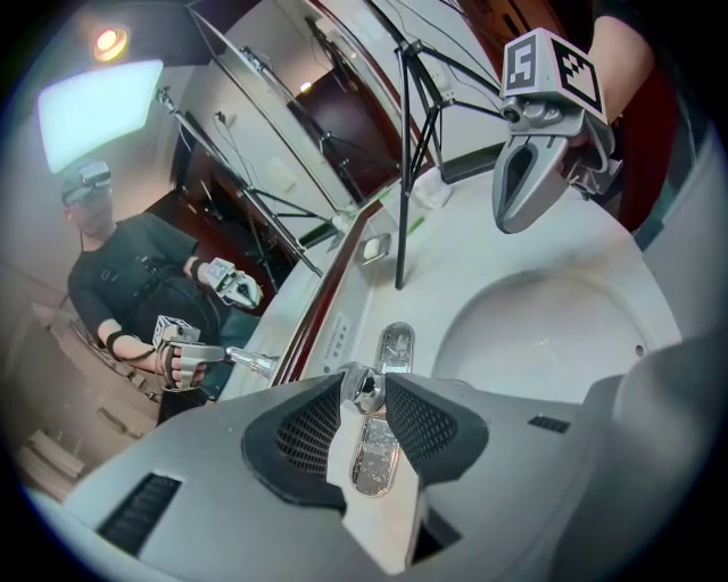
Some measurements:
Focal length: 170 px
In this picture, how far from the camera is the point at column 416, row 148? Round it.
I'd say 10 in.
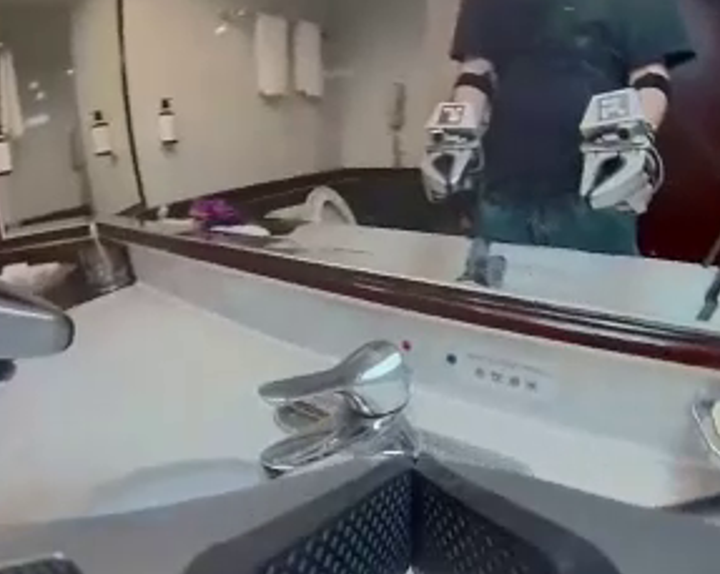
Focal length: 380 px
In this picture, how far from the camera is the point at column 284, row 297? Round it.
I'd say 20 in.
